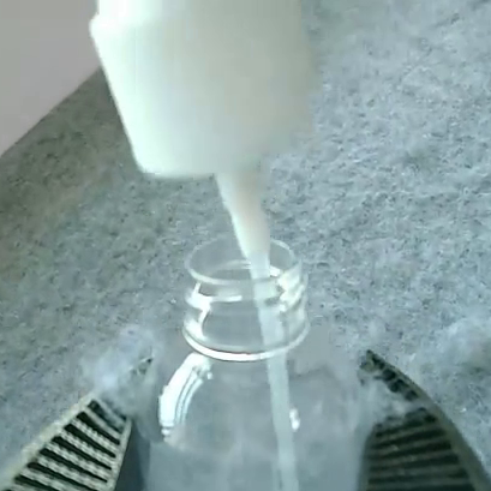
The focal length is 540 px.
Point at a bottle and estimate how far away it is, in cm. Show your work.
Position in the image: (232, 474)
Edges: (147, 407), (359, 407)
Span in pixels = 359 - 147 = 212 px
Actual span ≈ 3.9 cm
Depth = focal length · actual span / span in pixels = 540 · 3.9 / 212 = 9.9 cm
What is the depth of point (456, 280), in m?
0.250
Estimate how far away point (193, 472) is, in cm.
10.0
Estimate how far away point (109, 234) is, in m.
0.361
